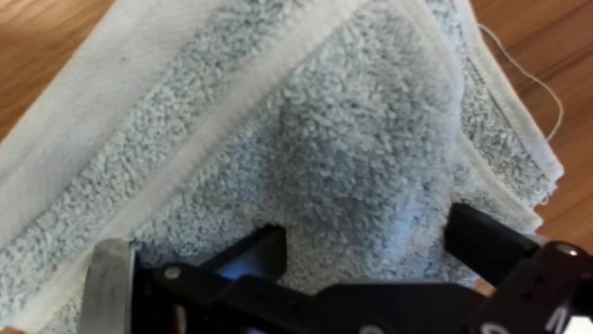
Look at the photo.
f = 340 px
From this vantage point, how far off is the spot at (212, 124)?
Approx. 4.9 in.
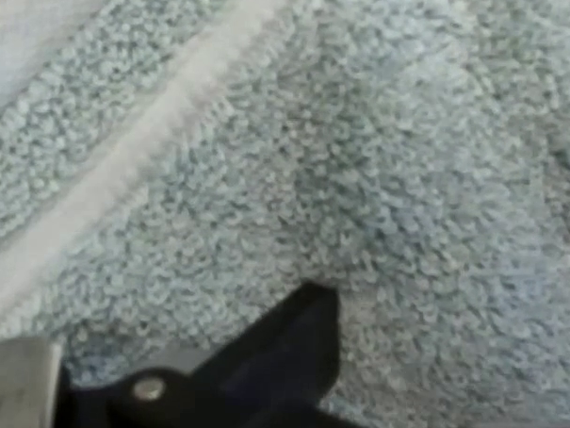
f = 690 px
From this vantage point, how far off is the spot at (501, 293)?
Approx. 5.4 in.
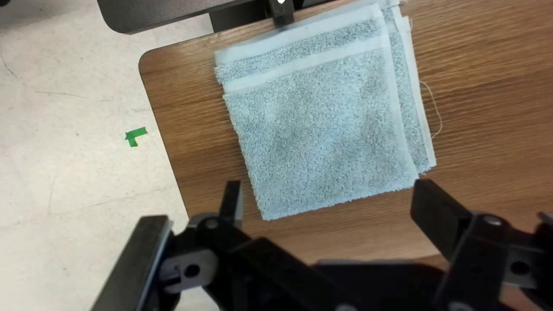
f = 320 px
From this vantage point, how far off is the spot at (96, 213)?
Approx. 47.5 in.
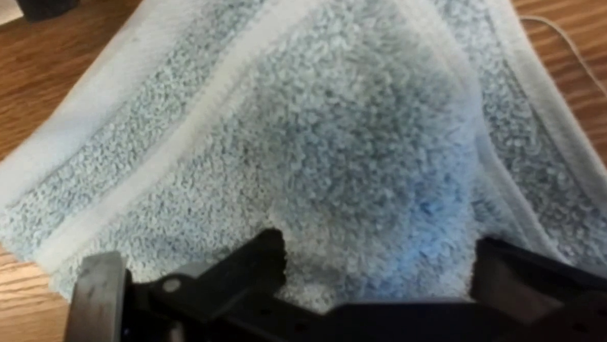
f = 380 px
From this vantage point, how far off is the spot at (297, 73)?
Approx. 4.8 in.
